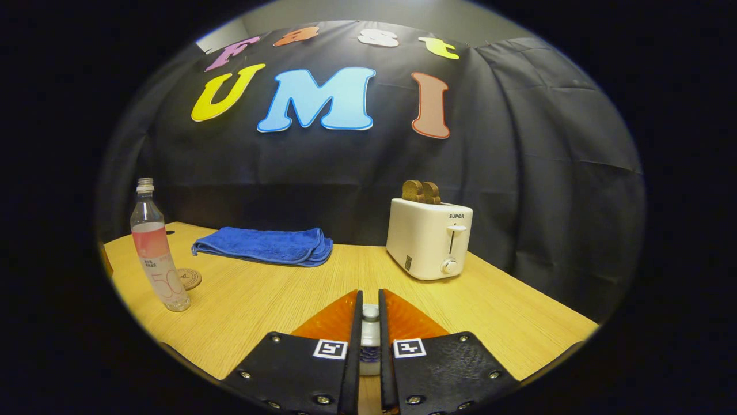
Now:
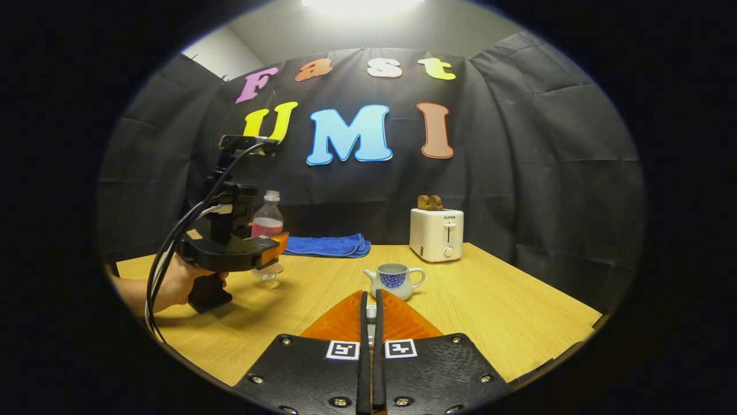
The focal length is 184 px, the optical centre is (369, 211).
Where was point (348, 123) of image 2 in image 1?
[319, 84]
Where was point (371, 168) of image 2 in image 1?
[341, 139]
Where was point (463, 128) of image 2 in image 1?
[463, 108]
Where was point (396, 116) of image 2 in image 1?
[383, 82]
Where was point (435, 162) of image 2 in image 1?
[425, 142]
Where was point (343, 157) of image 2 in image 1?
[305, 122]
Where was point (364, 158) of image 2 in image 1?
[333, 126]
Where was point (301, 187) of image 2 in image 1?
[245, 161]
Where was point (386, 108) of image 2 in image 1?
[372, 72]
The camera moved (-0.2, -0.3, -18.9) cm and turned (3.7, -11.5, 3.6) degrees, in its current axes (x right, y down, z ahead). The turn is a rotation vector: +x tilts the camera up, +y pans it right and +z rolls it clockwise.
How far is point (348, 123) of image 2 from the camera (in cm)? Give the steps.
Same point in image 1: (319, 84)
Lens distortion: too large to triangulate
Depth by eye ~ 66.4 cm
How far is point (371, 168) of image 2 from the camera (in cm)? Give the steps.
Same point in image 1: (341, 139)
Lens distortion: too large to triangulate
Depth by eye ~ 66.5 cm
